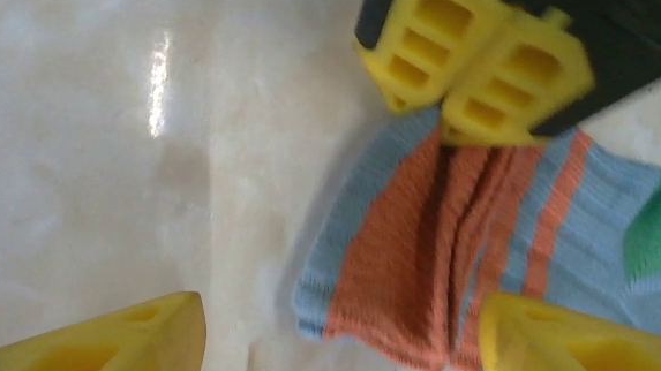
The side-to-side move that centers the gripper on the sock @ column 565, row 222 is 8 cm right.
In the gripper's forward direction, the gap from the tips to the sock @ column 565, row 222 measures 6 cm.
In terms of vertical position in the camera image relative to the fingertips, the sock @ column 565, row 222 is further up.
